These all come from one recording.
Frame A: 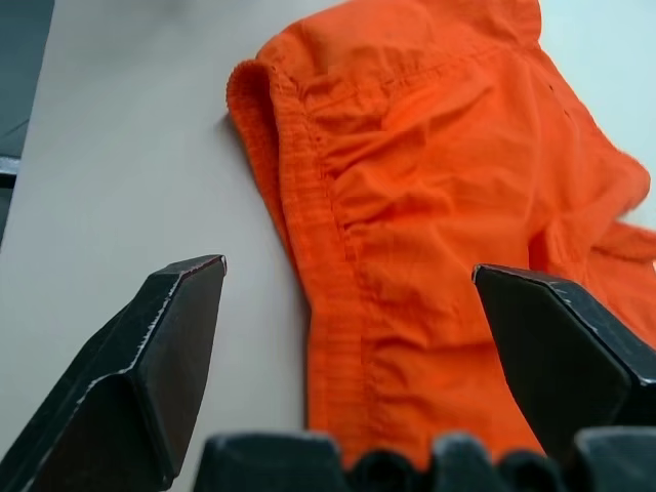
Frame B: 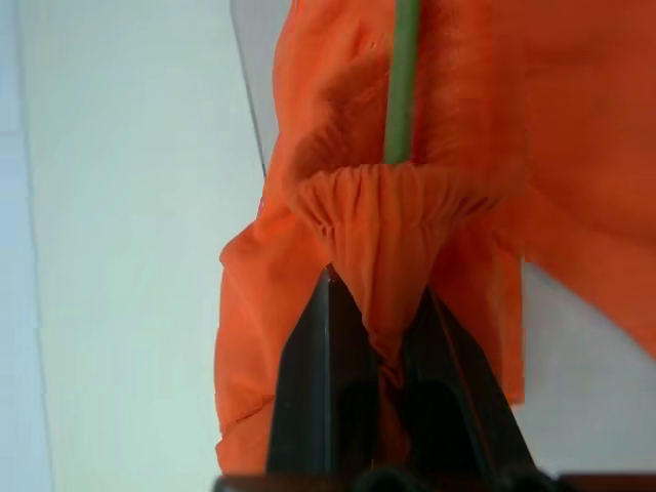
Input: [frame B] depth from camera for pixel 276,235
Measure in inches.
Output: About 4.7 inches
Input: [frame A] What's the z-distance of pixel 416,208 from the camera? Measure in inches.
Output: About 7.1 inches
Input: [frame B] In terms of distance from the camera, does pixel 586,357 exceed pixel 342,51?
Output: Yes
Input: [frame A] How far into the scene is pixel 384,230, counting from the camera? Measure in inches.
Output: About 6.7 inches
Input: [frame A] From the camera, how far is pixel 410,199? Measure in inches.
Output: About 7.1 inches
